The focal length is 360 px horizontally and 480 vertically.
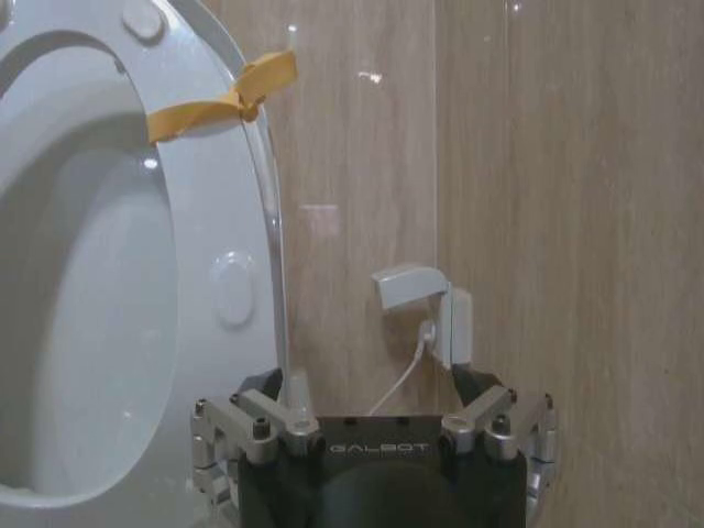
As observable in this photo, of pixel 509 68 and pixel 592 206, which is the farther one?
pixel 509 68

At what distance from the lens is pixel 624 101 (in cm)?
34.8

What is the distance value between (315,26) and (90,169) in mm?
469

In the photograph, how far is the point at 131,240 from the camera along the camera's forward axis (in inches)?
15.24

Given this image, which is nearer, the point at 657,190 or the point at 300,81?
the point at 657,190

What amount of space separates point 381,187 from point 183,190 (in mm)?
458

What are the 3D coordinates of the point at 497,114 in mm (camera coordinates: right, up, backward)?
(229, 187, -575)

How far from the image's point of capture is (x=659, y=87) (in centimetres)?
31.3

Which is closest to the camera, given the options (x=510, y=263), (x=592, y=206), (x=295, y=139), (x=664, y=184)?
(x=664, y=184)

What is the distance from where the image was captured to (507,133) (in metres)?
0.55

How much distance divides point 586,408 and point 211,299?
395mm

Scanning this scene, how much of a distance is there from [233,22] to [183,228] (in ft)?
1.70

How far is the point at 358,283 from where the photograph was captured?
0.69 m

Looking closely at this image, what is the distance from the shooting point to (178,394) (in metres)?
0.27

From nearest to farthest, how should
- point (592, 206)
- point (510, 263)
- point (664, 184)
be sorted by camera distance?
point (664, 184), point (592, 206), point (510, 263)

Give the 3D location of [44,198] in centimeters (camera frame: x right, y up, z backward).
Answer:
(-32.3, 5.5, -36.6)

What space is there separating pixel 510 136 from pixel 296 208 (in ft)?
1.25

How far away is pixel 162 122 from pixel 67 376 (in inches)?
9.03

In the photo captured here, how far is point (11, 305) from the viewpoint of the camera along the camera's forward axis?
35.1 cm

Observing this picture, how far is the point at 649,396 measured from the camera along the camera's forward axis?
31.9cm

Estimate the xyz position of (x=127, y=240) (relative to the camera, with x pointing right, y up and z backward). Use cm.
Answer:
(-24.9, 2.4, -38.7)

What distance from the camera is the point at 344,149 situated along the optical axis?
2.295 ft

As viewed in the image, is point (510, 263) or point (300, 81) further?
point (300, 81)
